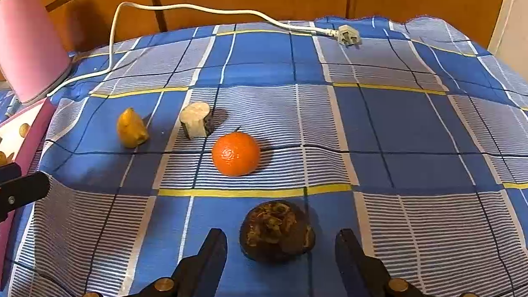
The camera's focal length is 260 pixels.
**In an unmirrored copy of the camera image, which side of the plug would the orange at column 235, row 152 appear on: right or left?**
Left.

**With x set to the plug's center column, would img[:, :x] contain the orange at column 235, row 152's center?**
Yes.

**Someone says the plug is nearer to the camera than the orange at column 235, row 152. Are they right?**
No.

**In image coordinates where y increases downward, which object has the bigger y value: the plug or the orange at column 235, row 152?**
The orange.

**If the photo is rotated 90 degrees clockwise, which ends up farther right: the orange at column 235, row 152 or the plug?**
The plug.

